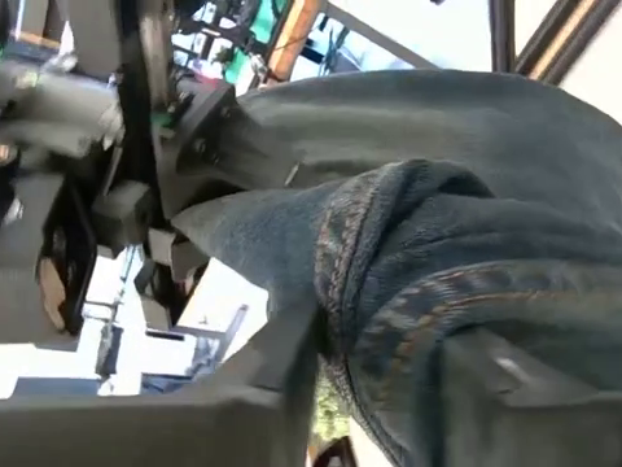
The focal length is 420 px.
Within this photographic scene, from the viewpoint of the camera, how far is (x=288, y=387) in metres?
0.06

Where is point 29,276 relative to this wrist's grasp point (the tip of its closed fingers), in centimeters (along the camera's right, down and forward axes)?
(-9.4, -0.8, 1.3)

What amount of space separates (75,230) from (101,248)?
0.049ft

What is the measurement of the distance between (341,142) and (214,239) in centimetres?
7.0

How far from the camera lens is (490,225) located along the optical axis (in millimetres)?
91

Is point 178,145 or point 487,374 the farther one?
point 178,145

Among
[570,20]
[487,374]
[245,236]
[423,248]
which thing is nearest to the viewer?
[487,374]

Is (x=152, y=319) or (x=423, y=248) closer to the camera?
(x=423, y=248)

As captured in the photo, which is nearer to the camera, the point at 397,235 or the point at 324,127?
the point at 397,235

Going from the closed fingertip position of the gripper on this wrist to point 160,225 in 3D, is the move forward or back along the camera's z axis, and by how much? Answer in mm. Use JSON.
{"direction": "forward", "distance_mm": 68}

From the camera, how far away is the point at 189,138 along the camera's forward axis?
0.475ft

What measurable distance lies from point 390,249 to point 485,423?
0.128ft

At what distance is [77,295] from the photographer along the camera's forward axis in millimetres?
150

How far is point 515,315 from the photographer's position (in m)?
0.08

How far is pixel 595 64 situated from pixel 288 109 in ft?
1.47

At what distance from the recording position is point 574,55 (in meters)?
0.48

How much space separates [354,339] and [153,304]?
142 millimetres

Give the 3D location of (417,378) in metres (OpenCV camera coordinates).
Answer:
(0.021, 0.029, 0.083)

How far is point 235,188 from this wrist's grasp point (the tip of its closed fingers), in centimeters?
7.0

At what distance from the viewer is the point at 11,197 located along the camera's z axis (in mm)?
130

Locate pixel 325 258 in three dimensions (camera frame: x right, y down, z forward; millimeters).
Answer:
(3, 6, 94)

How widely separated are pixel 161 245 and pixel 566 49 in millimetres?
525

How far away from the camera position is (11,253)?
121mm

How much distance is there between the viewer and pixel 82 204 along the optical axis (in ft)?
0.50

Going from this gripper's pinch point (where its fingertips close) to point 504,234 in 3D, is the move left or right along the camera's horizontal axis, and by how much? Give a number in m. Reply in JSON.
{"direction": "right", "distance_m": 0.030}

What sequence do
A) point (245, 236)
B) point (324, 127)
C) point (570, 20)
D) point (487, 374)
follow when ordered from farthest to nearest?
point (570, 20), point (324, 127), point (245, 236), point (487, 374)

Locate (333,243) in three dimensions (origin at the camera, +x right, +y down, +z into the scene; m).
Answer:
(0.005, 0.002, 0.094)
